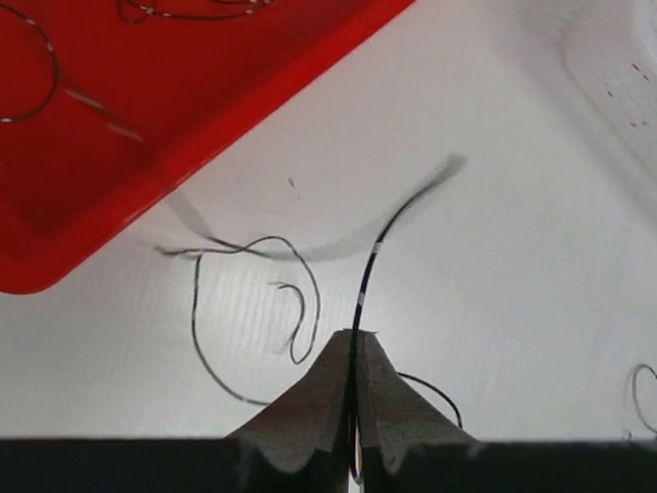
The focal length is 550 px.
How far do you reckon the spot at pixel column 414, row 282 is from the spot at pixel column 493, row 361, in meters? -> Going straight from the spot at pixel column 414, row 282 to the spot at pixel column 493, row 361 covers 0.094 m.
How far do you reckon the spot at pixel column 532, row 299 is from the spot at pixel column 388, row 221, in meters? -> Going straight from the spot at pixel column 532, row 299 to the spot at pixel column 388, row 221 covers 0.141 m.
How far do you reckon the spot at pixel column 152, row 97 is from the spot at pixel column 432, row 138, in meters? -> Going straight from the spot at pixel column 152, row 97 to the spot at pixel column 432, row 138 covers 0.189 m.
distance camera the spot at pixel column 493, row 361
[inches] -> From the lens, the spot at pixel column 493, row 361 is about 16.1 in away.
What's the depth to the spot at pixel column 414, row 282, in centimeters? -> The distance from the camera to the spot at pixel column 414, row 282 is 38.7 cm.
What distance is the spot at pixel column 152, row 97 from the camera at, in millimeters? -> From the viewpoint of this photo, the spot at pixel column 152, row 97 is 324 mm away.
